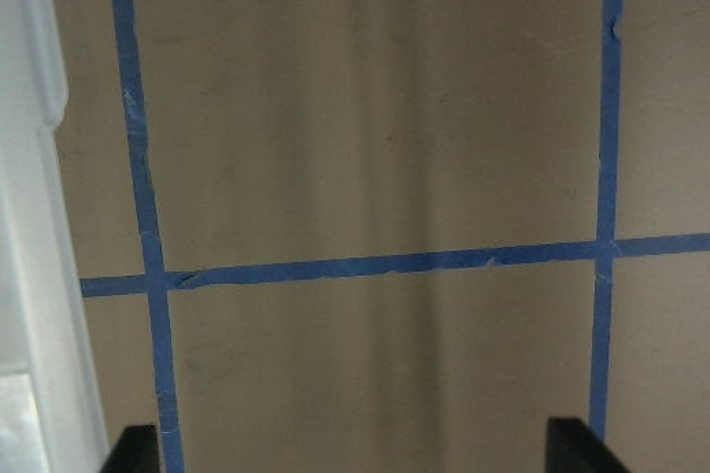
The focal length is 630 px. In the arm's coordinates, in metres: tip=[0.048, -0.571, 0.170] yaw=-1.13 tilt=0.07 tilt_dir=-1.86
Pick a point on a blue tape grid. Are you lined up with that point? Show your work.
Blue tape grid: pixel (147, 289)
Spot straight below the gripper: (307, 273)
Error right in the picture ≈ -0.083 m
Error up in the picture ≈ -0.006 m
Picture right, in the arm's axes = (cos(yaw), sin(yaw)) = (cos(-1.13), sin(-1.13)) = (0.427, -0.904)
Picture up, in the arm's axes = (-sin(yaw), cos(yaw)) = (0.904, 0.427)
Move = error right × picture right + error up × picture up = -0.083 × (0.427, -0.904) + (-0.006) × (0.904, 0.427) = (-0.041, 0.072) m
Target = tip + move = (0.048, -0.571) + (-0.041, 0.072) = (0.007, -0.499) m
Length of the move = √((-0.041)² + 0.072²) = 0.083 m
Lined up (within 0.02 m)? 0.083 ≥ 0.02, so no
